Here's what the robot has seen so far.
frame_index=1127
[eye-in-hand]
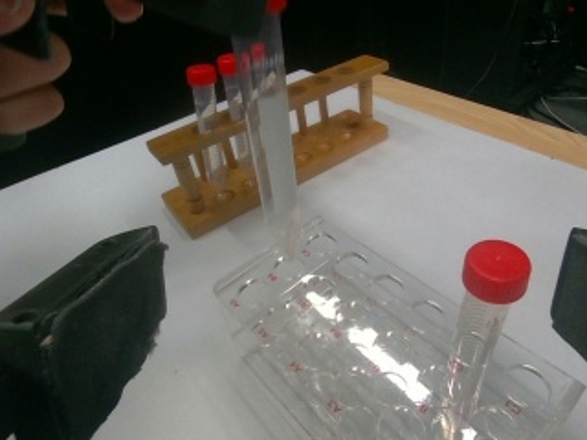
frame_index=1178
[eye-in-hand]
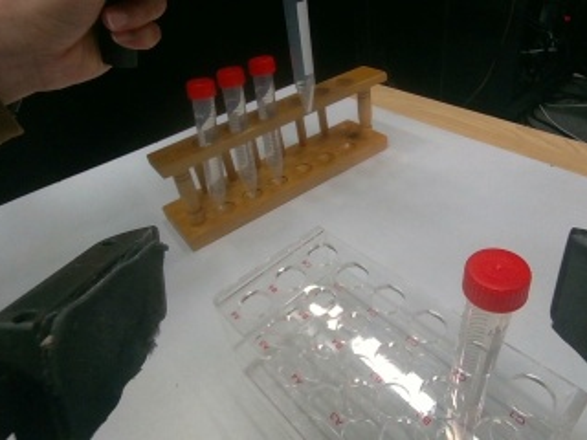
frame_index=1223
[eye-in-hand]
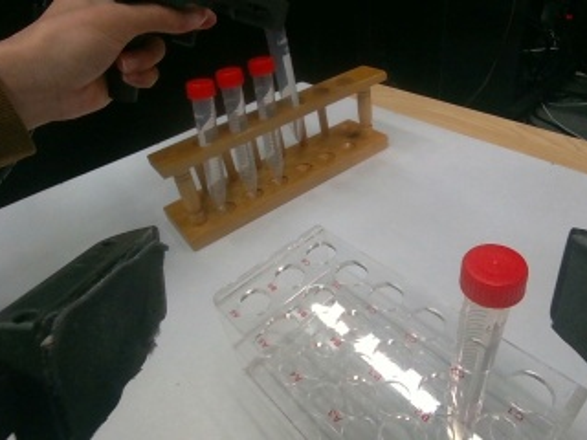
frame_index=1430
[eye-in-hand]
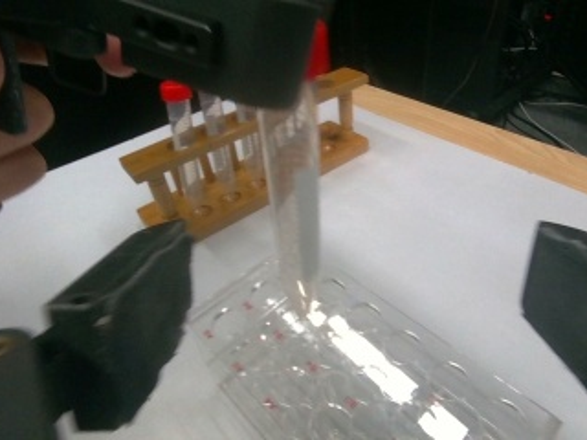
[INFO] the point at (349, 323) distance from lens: 19 centimeters.
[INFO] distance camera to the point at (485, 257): 30 centimeters.
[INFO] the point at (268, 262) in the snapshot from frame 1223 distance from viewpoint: 23 centimeters.
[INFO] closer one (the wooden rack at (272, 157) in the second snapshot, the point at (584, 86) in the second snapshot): The wooden rack at (272, 157) in the second snapshot.
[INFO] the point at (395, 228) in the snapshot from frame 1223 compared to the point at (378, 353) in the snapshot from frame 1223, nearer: The point at (378, 353) in the snapshot from frame 1223.
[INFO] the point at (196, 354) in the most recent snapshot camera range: 27 centimeters.
